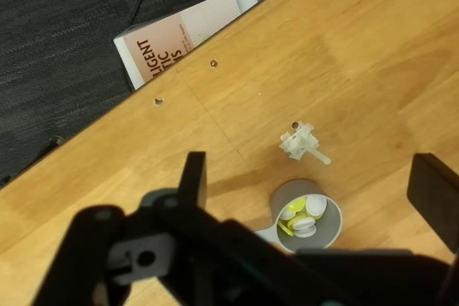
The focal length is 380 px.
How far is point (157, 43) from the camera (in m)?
0.807
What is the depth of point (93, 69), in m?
1.159
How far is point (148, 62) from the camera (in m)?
0.816
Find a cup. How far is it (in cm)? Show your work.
Location: (299, 188)
Endpoints: (269, 201), (338, 234)
Apparent span = √((338 − 269)² + (234 − 201)²) = 76 px
Actual span ≈ 9.6 cm
Depth = focal length × actual span / apparent span = 380 × 9.6 / 76 = 48.0 cm
